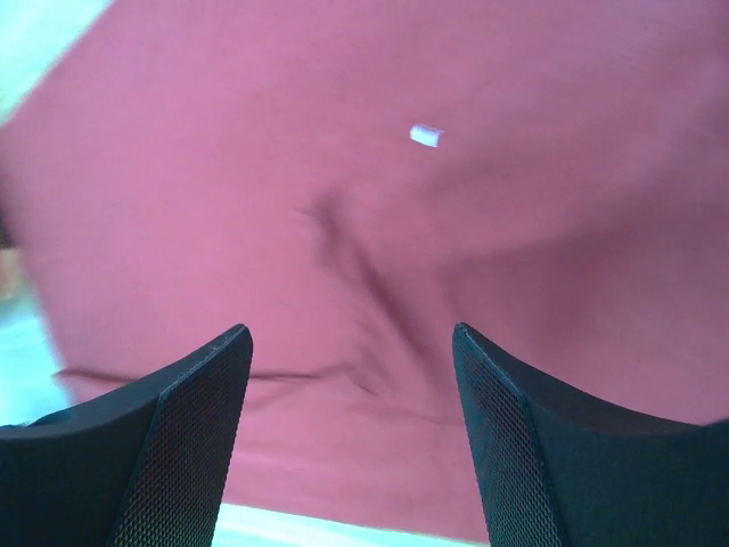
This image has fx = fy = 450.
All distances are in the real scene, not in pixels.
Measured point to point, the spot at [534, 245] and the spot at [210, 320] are 0.231 m apart.
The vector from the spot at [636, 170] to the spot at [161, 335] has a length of 0.343 m.
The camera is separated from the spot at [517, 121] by 0.184 m.
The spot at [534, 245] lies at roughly 0.192 m from the camera.
